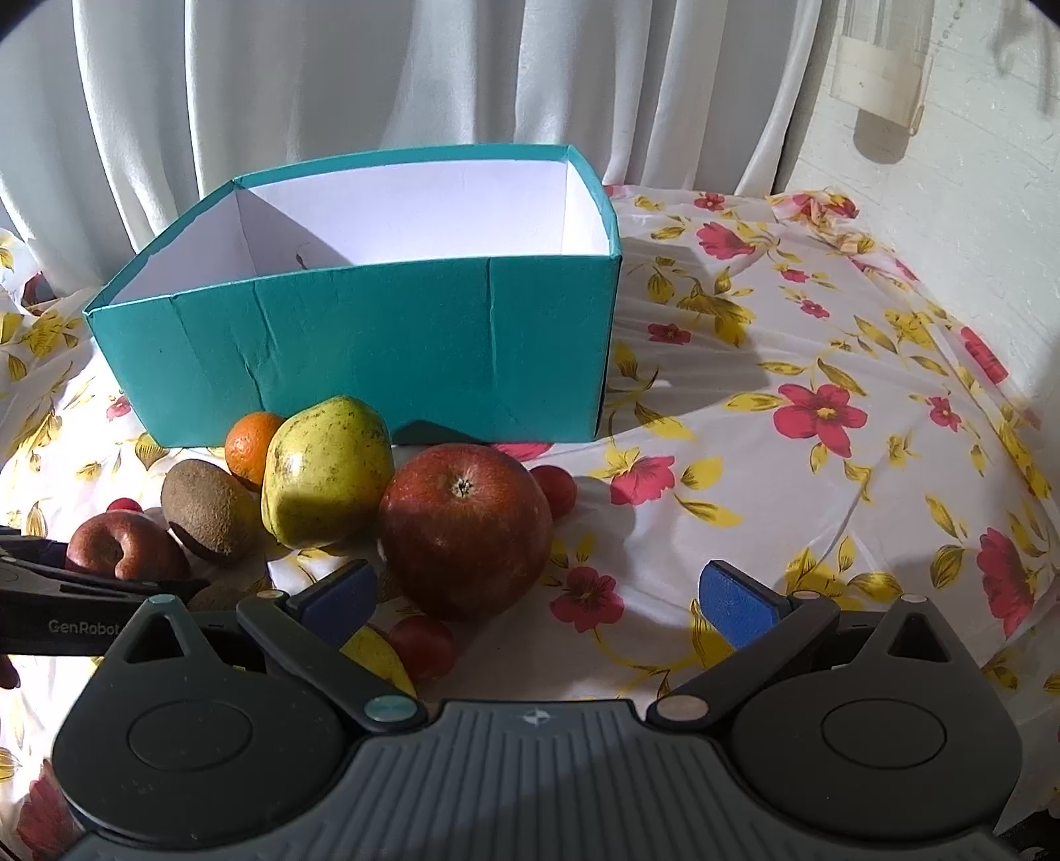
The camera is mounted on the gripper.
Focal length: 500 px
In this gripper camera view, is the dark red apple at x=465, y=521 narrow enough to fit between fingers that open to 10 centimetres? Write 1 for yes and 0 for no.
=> 1
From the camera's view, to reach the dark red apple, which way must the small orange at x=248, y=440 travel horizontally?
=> Right
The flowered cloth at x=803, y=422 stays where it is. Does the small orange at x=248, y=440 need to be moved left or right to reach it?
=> Right
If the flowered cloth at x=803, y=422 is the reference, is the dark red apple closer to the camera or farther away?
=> Closer
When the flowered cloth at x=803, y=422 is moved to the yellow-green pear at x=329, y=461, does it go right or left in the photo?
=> Left
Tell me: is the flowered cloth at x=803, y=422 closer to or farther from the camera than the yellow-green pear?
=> Farther
